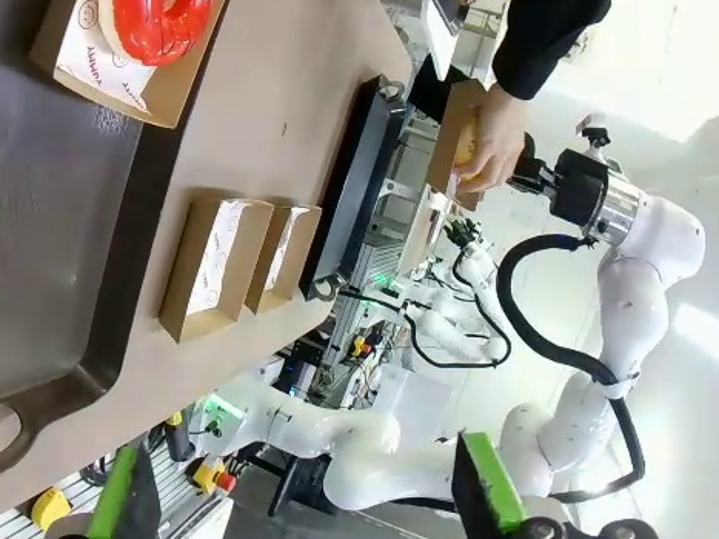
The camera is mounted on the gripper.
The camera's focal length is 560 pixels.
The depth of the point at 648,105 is 165.5 in.
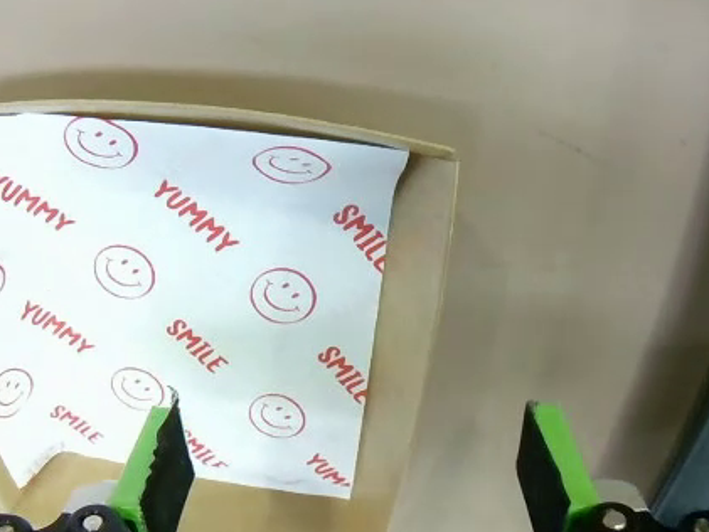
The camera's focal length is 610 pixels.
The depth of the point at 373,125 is 5.7 in.
